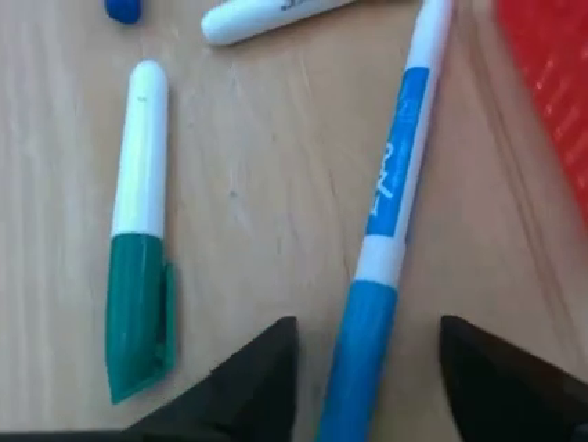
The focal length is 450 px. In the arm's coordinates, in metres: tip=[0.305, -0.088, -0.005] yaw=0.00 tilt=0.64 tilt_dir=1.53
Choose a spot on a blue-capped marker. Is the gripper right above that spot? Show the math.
Blue-capped marker: pixel (378, 250)
Going straight down, the gripper lands at: (364, 332)
Gap right in the image ~ 0.003 m
Gap up in the image ~ 0.019 m
Image right, in the arm's axes = (cos(yaw), sin(yaw)) = (cos(0.00), sin(0.00)) = (1.000, 0.000)
Image up, in the arm's axes = (-sin(yaw), cos(yaw)) = (0.000, 1.000)
Move = gap right * image right + gap up * image up = 0.003 * (1.000, 0.000) + 0.019 * (0.000, 1.000) = (0.003, 0.019) m
Goal = tip + move = (0.305, -0.088) + (0.003, 0.019) = (0.308, -0.069) m
Distance to move = sqrt(0.003**2 + 0.019**2) = 0.019 m
Lined up (within 0.02 m)? 0.019 < 0.02, so yes
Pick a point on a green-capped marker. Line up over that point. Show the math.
Green-capped marker: pixel (137, 305)
Going straight down, the gripper lands at: (364, 332)
Gap right in the image ~ -0.055 m
Gap up in the image ~ 0.006 m
Image right, in the arm's axes = (cos(yaw), sin(yaw)) = (cos(0.00), sin(0.00)) = (1.000, 0.000)
Image up, in the arm's axes = (-sin(yaw), cos(yaw)) = (0.000, 1.000)
Move = gap right * image right + gap up * image up = -0.055 * (1.000, 0.000) + 0.006 * (0.000, 1.000) = (-0.055, 0.006) m
Goal = tip + move = (0.305, -0.088) + (-0.055, 0.006) = (0.250, -0.082) m
Distance to move = sqrt((-0.055)**2 + 0.006**2) = 0.055 m
Lined up before the move (within 0.02 m)? 0.055 >= 0.02, so no
